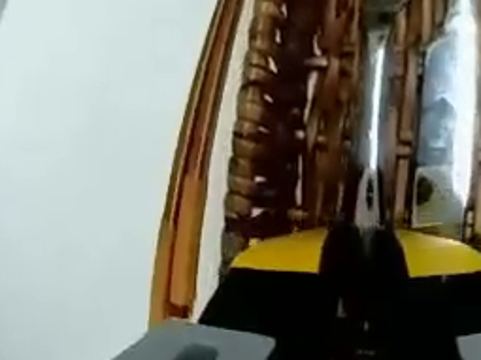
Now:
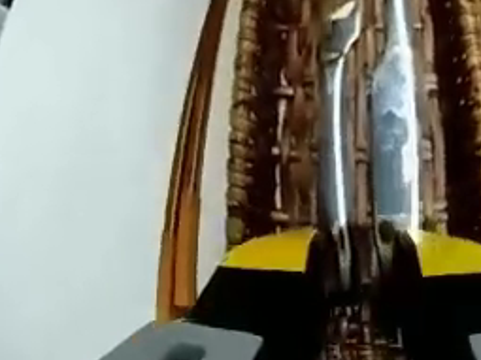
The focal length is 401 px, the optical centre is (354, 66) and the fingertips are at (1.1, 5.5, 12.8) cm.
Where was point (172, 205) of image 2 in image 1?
[174, 192]
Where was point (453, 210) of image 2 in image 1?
out of view
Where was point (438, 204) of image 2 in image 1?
out of view
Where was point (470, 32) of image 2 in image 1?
out of view
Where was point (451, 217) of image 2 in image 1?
out of view
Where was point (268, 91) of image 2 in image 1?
[295, 63]
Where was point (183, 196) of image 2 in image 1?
[187, 184]
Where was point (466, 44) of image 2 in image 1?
out of view
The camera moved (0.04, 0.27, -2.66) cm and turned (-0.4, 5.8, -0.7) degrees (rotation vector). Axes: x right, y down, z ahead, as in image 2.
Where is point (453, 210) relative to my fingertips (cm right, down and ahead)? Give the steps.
In image 1: out of view, so can't triangulate
Estimated depth ~ 14.2 cm
Right of the camera ~ 3.8 cm
Down from the camera ~ 5.5 cm
From the fingertips = (right, down, depth) - fingertips = (3.8, 5.5, 14.2) - (1.1, 5.5, 12.8) = (2.7, 0.0, 1.4) cm
Between the fingers? maybe
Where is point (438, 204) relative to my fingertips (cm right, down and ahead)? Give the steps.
In image 1: out of view, so can't triangulate
Estimated depth ~ 14.3 cm
Right of the camera ~ 3.2 cm
Down from the camera ~ 5.2 cm
From the fingertips = (right, down, depth) - fingertips = (3.2, 5.2, 14.3) - (1.1, 5.5, 12.8) = (2.1, -0.3, 1.5) cm
Between the fingers? no
